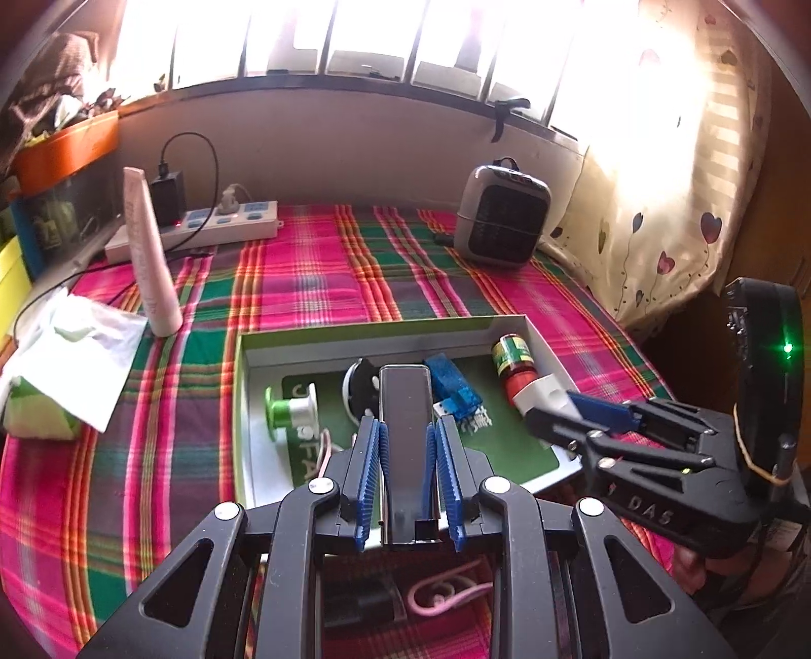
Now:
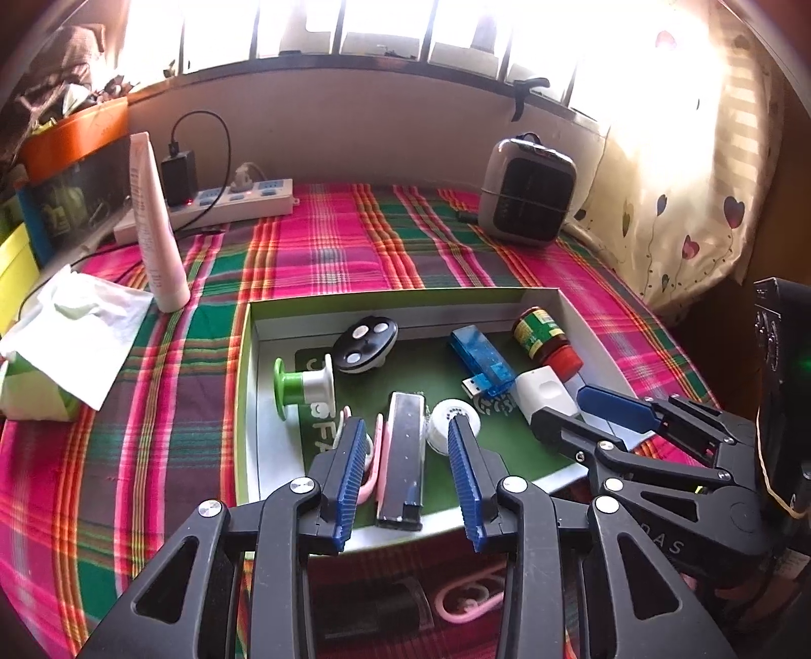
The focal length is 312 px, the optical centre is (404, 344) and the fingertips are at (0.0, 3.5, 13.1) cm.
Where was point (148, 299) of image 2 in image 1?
[142, 323]
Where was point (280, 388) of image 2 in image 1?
[270, 414]
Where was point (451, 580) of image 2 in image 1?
[421, 578]
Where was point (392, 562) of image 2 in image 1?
[371, 563]
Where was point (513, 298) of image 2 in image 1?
[483, 326]
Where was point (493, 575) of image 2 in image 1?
[458, 575]
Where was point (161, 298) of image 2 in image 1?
[155, 323]
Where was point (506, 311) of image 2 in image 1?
[477, 337]
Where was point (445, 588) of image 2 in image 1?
[415, 585]
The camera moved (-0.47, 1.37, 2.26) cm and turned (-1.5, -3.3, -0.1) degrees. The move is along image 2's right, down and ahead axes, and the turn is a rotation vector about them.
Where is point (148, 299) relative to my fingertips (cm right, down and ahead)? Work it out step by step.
In image 1: (142, 323)
Lens distortion: too large to triangulate
Depth: about 20.2 cm
Right of the camera: about -22.4 cm
Down from the camera: about -4.0 cm
From the fingertips = (right, down, depth) - fingertips = (-22.4, -4.0, 20.2) - (0.0, 3.5, 13.1) = (-22.4, -7.5, 7.1) cm
Between the fingers? no
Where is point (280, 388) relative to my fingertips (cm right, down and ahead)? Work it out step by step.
In image 1: (270, 414)
Lens distortion: too large to triangulate
Depth: about 14.5 cm
Right of the camera: about -6.2 cm
Down from the camera: about 2.2 cm
From the fingertips = (right, down, depth) - fingertips = (-6.2, 2.2, 14.5) - (0.0, 3.5, 13.1) = (-6.2, -1.3, 1.4) cm
Between the fingers? no
